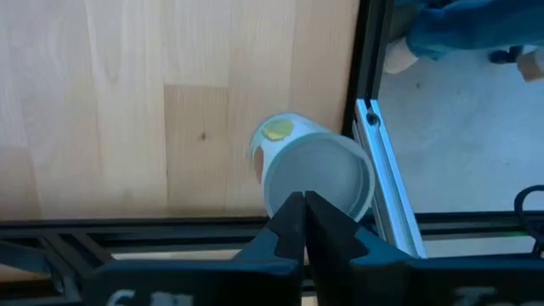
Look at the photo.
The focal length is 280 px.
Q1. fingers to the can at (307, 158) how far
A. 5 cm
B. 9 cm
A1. A

